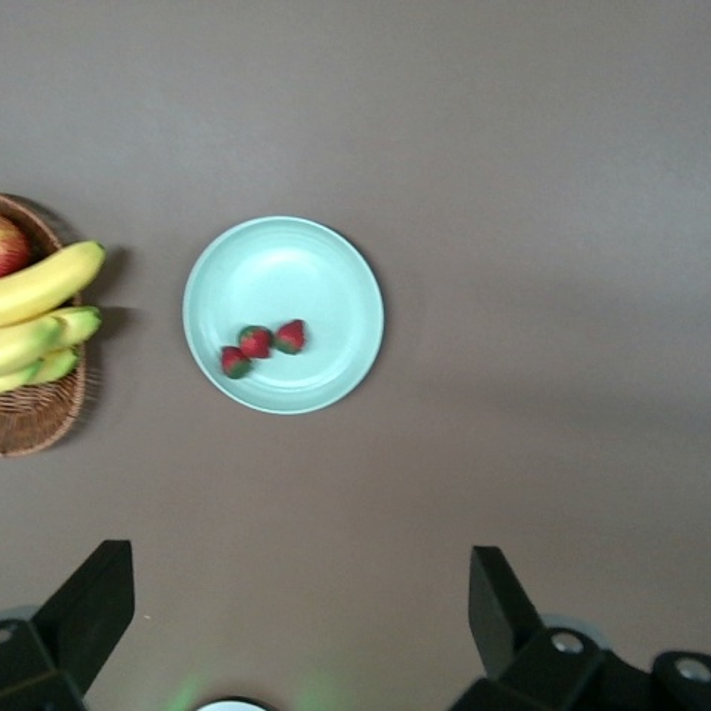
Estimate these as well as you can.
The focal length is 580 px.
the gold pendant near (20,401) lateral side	not found
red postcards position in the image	red postcards not found
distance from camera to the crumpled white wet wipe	no crumpled white wet wipe in view
